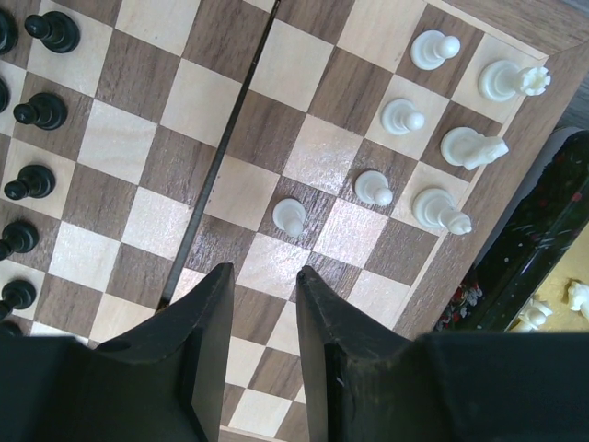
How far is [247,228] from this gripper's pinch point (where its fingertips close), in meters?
0.052

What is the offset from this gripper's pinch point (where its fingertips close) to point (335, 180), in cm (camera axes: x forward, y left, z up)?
(4.5, -3.2, 4.0)

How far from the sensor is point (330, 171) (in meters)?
0.192

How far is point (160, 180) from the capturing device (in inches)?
7.25

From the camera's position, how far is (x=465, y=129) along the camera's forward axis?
18.8 centimetres

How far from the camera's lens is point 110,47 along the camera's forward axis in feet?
0.538

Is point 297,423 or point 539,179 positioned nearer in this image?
point 539,179

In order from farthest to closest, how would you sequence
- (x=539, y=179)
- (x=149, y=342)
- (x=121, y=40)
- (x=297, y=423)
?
(x=297, y=423), (x=539, y=179), (x=121, y=40), (x=149, y=342)

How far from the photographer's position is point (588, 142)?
199 mm

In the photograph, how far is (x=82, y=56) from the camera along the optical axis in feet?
0.538

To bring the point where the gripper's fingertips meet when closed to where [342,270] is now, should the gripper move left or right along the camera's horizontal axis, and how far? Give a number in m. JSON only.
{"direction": "right", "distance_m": 0.037}

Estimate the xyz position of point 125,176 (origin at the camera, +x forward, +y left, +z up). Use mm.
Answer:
(182, 79, 21)

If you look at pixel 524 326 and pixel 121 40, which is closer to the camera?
pixel 121 40

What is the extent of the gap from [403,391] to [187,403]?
1.59 inches

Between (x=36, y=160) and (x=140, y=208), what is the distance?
51mm

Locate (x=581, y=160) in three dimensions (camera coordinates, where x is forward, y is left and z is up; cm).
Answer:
(19.7, -13.6, 2.9)

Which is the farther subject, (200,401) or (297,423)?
(297,423)

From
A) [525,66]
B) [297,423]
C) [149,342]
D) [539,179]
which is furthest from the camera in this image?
[297,423]

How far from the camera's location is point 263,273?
0.673ft

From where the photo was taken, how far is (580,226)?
18.3 cm

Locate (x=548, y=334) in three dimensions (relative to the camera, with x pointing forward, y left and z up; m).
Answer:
(0.036, -0.022, -0.010)

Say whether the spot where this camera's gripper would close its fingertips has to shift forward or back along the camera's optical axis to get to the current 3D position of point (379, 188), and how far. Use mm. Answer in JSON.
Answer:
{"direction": "forward", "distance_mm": 29}

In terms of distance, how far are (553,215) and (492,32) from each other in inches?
3.53

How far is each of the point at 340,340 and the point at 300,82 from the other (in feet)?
0.431

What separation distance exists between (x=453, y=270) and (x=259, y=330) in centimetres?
10.9

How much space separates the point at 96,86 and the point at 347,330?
0.153 metres

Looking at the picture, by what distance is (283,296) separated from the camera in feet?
0.692
